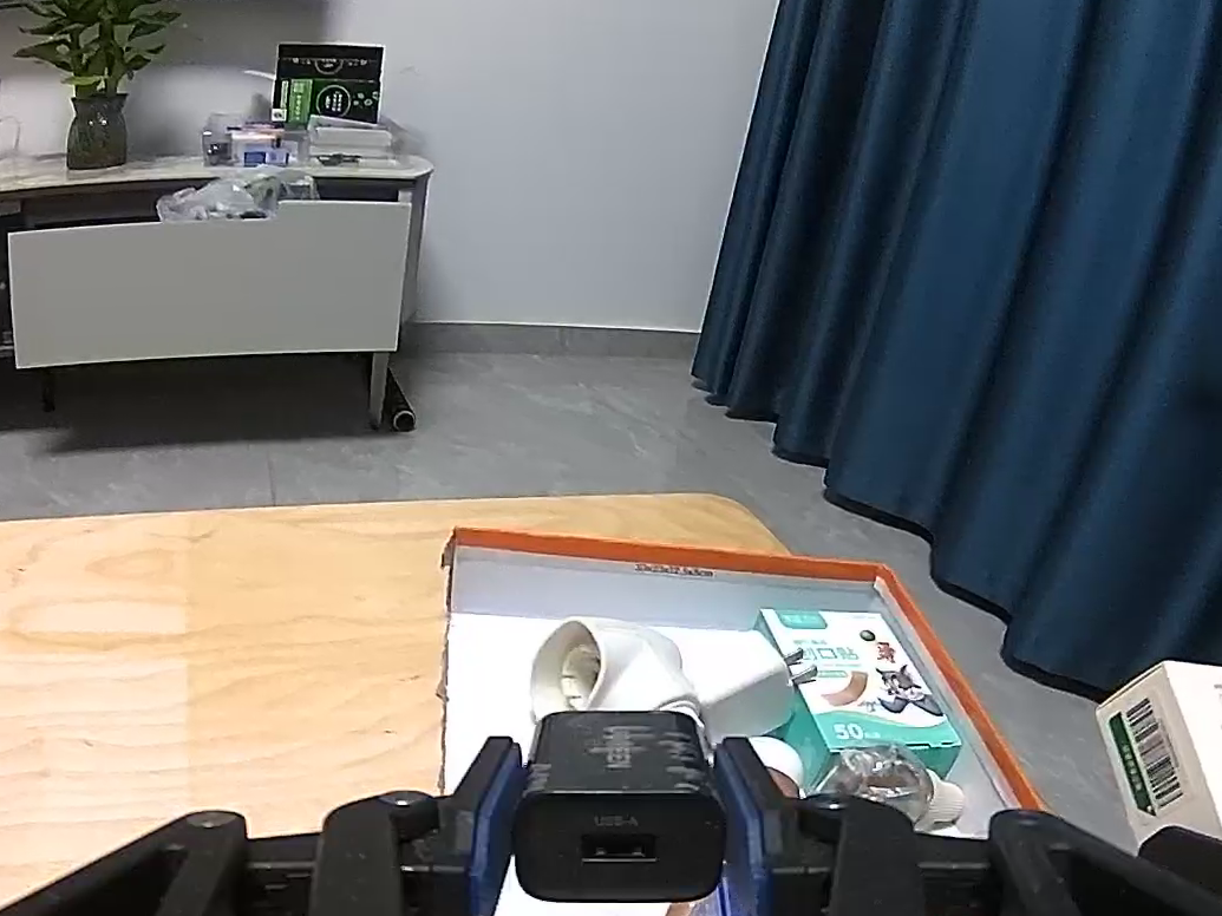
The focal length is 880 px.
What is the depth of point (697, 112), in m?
1.605
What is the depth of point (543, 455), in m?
1.445
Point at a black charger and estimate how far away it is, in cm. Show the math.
Position in the image: (619, 815)
Endpoints: (517, 806), (719, 806)
Size in the image = 719 − 517 = 202 px
Physical size ≈ 2.9 cm
Distance = focal length × physical size ÷ size in the image = 880 × 2.9 ÷ 202 = 12.6 cm
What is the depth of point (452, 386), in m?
1.614
